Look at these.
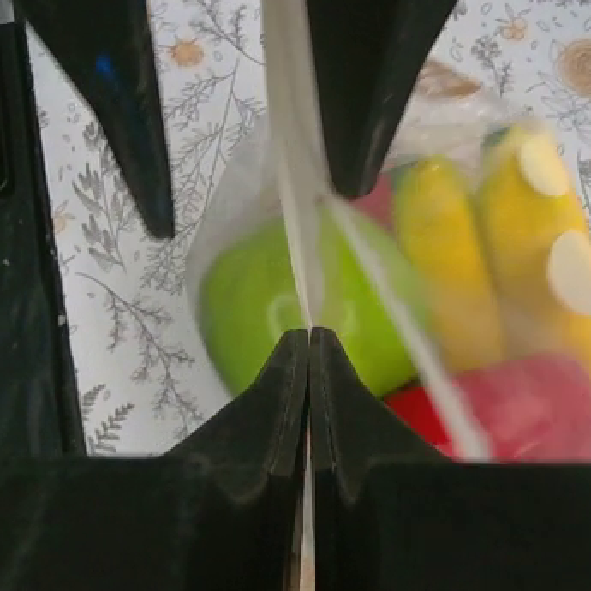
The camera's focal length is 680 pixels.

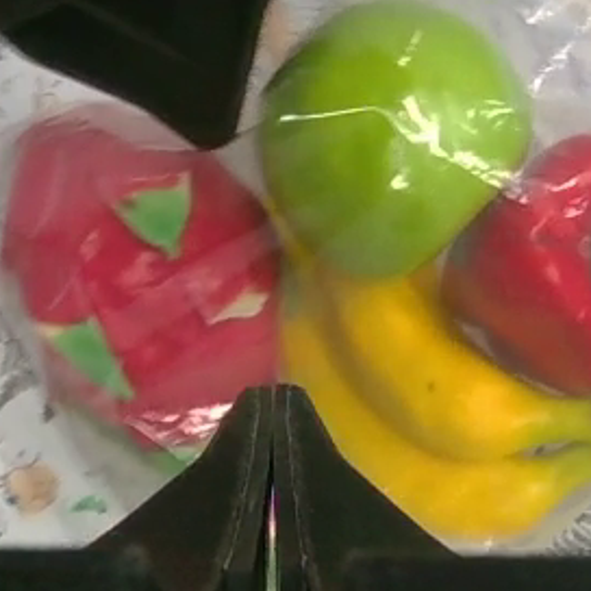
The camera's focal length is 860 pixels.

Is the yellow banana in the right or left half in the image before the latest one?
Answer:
Right
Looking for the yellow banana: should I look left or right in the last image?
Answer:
Right
